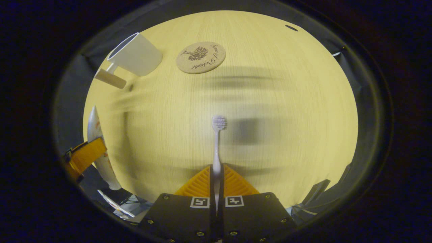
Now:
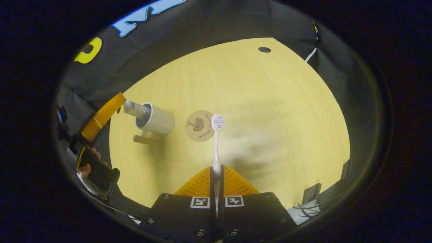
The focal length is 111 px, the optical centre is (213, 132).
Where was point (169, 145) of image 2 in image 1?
[148, 79]
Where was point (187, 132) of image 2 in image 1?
[177, 62]
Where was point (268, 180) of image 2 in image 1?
[285, 155]
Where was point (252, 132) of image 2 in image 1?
[274, 76]
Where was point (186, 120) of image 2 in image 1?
[181, 50]
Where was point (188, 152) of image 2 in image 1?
[170, 86]
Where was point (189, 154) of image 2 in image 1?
[170, 89]
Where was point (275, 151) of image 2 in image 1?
[302, 112]
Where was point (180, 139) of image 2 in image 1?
[165, 70]
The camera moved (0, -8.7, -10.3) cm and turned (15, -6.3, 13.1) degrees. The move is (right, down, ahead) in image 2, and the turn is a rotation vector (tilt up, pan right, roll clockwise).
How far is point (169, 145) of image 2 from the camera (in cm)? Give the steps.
In image 1: (148, 79)
Lens distortion: too large to triangulate
Depth ≈ 31.2 cm
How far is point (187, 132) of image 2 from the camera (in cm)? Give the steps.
In image 1: (177, 62)
Lens distortion: too large to triangulate
Depth ≈ 30.4 cm
